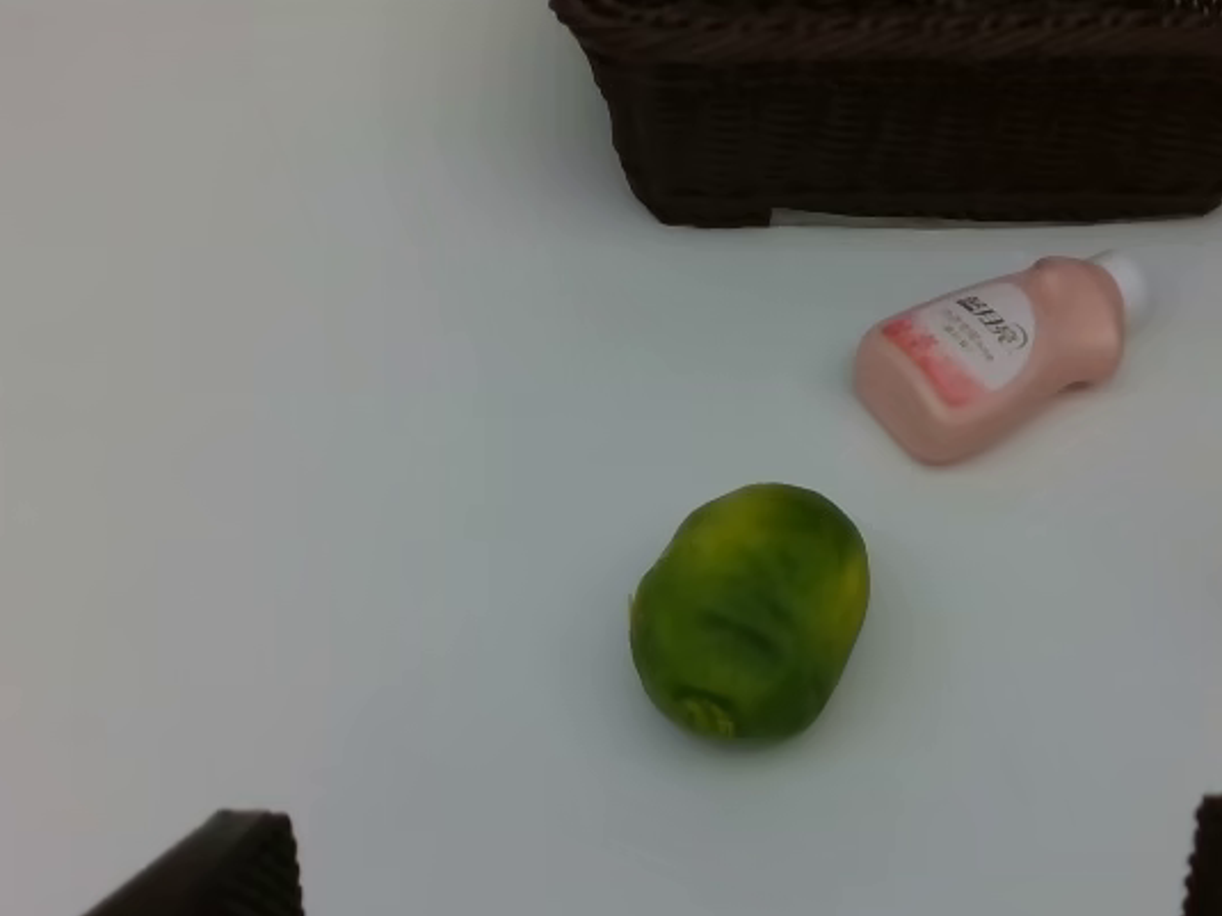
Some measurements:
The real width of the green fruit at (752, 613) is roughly 6 centimetres.
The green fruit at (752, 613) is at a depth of 36 centimetres.
